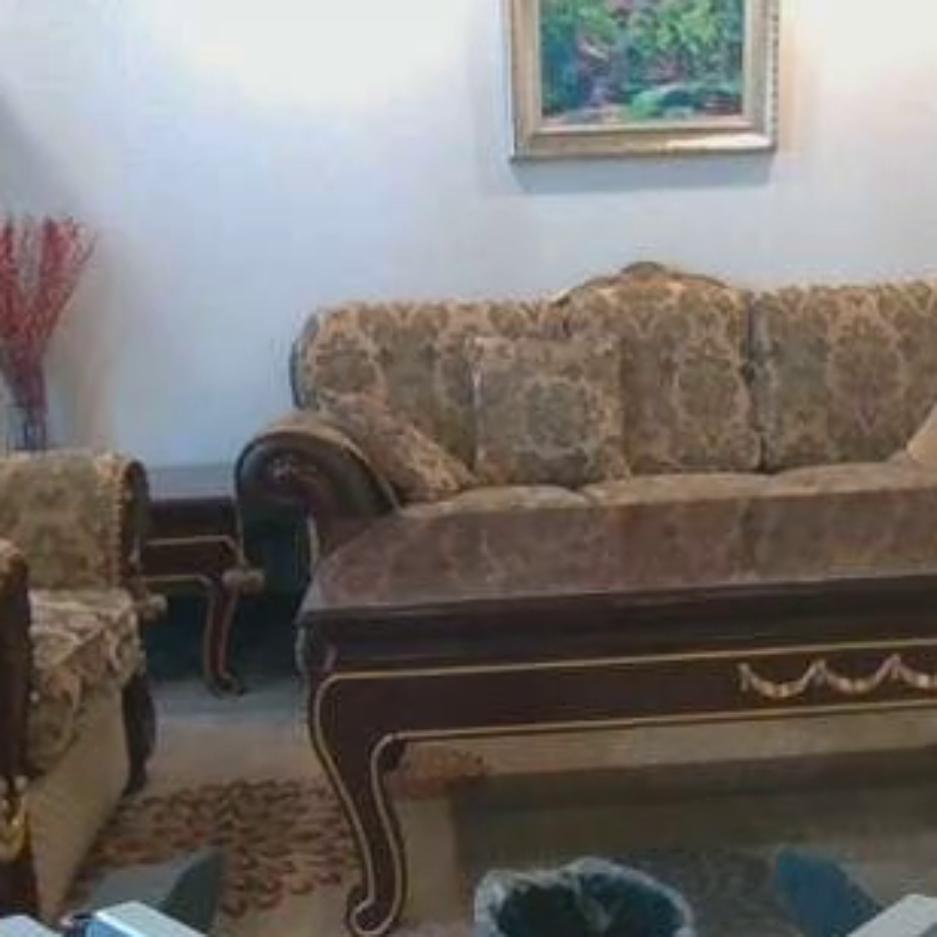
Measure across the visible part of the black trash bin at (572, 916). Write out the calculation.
True size ≈ 23.5 cm
Edges: (475, 912), (694, 921)
Apparent size = √((694 - 475)² + (921 - 912)²) = 219 px
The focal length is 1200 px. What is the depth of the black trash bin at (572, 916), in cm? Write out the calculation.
Depth = focal length × true size / apparent size = 1200 × 23.5 / 219 = 128.8 cm
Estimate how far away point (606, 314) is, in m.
3.399
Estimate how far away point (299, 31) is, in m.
3.444
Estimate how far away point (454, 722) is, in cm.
171.8
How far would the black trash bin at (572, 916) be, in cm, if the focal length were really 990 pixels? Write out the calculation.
Depth = focal length × true size / apparent size = 990 × 23.5 / 219 = 106.2 cm
